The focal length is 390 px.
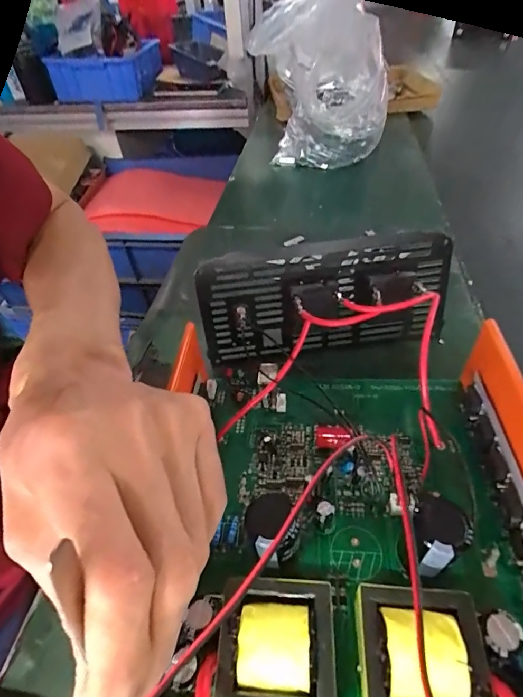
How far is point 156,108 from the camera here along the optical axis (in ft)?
2.679

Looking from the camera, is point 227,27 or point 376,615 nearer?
point 376,615

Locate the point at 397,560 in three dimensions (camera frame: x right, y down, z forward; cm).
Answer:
(6.9, 10.7, 19.7)

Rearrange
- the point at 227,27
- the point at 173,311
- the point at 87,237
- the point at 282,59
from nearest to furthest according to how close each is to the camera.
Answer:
the point at 87,237 → the point at 173,311 → the point at 282,59 → the point at 227,27

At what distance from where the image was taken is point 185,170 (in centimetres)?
98.4

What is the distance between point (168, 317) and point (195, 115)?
630 mm

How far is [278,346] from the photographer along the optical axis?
31.2cm

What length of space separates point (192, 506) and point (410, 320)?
22.7 cm

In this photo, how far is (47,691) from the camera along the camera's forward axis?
18.4 centimetres

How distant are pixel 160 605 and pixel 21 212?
0.272m

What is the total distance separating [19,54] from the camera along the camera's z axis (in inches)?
30.47

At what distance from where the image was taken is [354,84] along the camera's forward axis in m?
0.446

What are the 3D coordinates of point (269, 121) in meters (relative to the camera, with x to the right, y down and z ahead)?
(0.014, -0.423, 0.725)

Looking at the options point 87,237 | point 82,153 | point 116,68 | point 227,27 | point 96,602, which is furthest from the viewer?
point 82,153

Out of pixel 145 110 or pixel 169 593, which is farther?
pixel 145 110

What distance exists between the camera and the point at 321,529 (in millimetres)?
210

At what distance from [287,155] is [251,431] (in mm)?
451

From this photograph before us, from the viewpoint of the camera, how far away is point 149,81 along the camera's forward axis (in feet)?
2.713

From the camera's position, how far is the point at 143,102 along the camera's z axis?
806mm

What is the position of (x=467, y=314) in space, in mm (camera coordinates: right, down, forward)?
(183, -30, 345)

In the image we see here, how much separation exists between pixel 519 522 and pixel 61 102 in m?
1.037

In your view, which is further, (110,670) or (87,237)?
(87,237)

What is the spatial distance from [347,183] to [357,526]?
477mm
